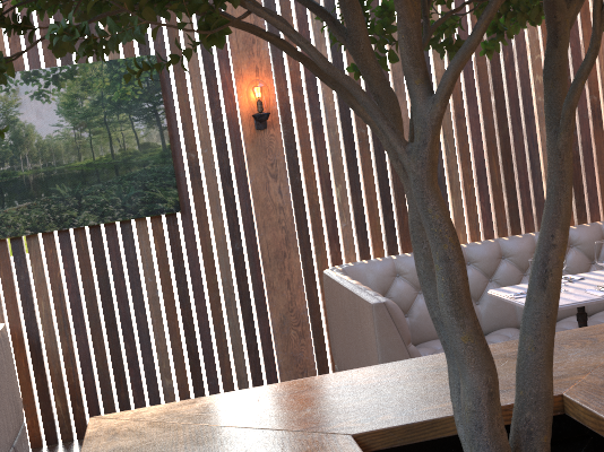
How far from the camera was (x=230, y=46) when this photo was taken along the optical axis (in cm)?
639

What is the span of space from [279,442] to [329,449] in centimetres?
15

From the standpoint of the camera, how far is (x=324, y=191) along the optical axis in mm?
6538

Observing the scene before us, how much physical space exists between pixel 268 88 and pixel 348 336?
5.64 ft

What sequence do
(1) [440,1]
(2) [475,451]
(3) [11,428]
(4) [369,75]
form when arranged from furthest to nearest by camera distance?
(3) [11,428] > (1) [440,1] > (4) [369,75] > (2) [475,451]

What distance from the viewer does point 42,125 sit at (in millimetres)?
6197

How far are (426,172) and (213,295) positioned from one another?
4.70 metres

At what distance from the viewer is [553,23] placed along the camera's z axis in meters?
2.05

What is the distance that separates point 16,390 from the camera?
19.5ft

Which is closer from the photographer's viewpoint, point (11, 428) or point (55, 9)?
point (55, 9)

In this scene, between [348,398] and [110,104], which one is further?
[110,104]

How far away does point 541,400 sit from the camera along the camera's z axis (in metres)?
2.02

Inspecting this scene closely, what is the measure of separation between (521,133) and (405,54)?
16.6ft

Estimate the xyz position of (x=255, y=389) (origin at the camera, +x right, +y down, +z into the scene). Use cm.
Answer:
(-13, 47, 285)

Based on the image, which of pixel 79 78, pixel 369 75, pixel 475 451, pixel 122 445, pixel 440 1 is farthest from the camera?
pixel 79 78

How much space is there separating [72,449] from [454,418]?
174 inches

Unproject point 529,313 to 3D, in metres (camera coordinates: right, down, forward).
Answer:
(0.46, 0.18, 2.02)

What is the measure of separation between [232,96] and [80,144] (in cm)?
99

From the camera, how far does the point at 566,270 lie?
21.5ft

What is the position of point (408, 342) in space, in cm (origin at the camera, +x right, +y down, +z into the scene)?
(53, 58, 490)

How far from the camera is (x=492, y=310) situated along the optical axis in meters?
6.41

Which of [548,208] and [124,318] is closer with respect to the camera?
[548,208]

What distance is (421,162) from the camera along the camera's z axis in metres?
1.87
